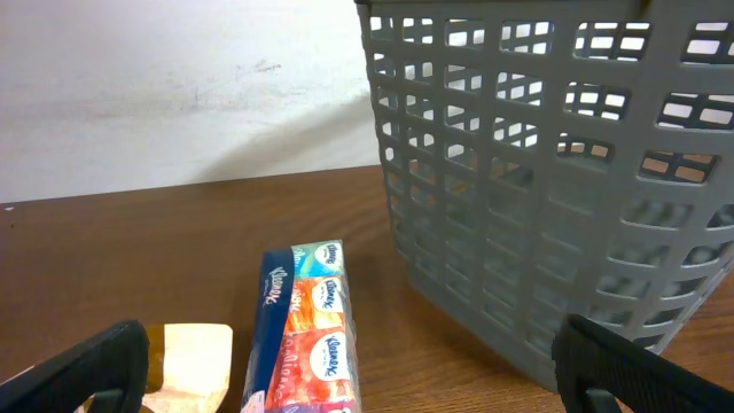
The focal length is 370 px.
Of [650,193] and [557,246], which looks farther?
[557,246]

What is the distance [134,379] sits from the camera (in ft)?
0.259

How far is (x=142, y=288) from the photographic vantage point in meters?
0.383

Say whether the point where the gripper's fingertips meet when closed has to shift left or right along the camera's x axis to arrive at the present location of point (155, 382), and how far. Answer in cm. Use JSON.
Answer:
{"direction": "left", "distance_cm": 4.8}

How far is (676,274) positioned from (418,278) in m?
0.200

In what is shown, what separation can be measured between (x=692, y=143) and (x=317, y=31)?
0.495 metres

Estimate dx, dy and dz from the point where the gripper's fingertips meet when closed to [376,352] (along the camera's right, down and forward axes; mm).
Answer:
(8, 84, 207)

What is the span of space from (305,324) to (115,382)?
19.1 cm

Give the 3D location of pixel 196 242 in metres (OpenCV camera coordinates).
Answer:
(-0.209, 0.043, 0.453)

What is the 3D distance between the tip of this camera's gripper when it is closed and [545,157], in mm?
126

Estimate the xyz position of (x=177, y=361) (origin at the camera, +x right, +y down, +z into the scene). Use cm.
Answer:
(-12.8, 10.3, 24.7)

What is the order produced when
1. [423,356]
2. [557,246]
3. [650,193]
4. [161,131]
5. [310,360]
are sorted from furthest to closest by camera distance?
[161,131] > [423,356] > [310,360] > [557,246] > [650,193]

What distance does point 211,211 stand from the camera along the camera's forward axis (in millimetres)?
518

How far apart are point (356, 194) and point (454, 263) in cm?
28.8

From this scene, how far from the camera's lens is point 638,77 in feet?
0.422

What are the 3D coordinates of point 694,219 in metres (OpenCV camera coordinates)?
(0.128, 0.005, 0.144)

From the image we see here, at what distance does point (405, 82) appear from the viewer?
0.219m

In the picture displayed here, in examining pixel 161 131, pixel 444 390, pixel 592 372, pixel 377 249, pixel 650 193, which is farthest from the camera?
pixel 161 131

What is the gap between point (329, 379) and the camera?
22.1 cm

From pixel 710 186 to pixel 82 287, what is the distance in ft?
1.658

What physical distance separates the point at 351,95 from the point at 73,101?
1.300 ft

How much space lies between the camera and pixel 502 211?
224 mm

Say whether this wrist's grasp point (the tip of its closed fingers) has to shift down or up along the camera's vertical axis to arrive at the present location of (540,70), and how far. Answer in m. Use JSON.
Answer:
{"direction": "up", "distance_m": 0.091}

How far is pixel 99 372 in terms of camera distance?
68 millimetres

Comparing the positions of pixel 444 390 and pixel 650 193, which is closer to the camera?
pixel 650 193

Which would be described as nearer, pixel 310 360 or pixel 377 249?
pixel 310 360

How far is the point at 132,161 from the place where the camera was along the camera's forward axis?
22.53 inches
